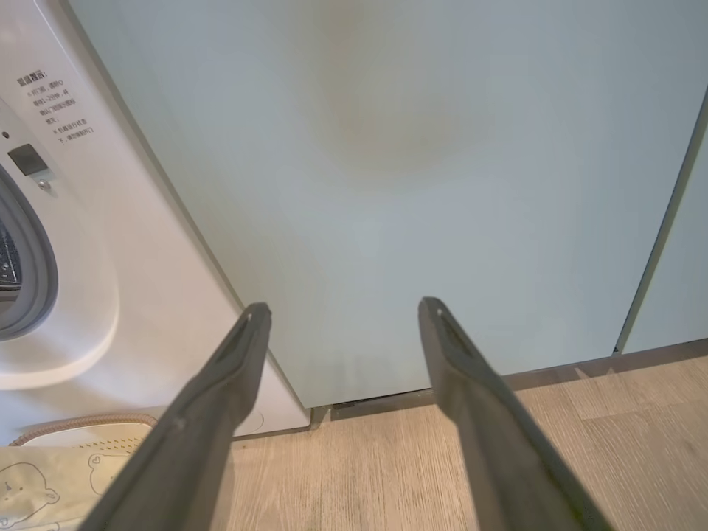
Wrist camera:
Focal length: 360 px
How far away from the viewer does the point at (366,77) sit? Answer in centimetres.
23.7 centimetres from the camera.

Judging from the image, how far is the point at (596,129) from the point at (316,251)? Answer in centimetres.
I'd say 24.4 centimetres.

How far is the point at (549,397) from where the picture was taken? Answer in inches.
I'd estimate 20.9 inches.

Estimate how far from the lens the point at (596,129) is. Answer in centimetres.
Somewhere near 27.4 centimetres.

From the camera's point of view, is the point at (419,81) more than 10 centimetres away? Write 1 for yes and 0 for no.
1

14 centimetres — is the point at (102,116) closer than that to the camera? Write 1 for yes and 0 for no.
0

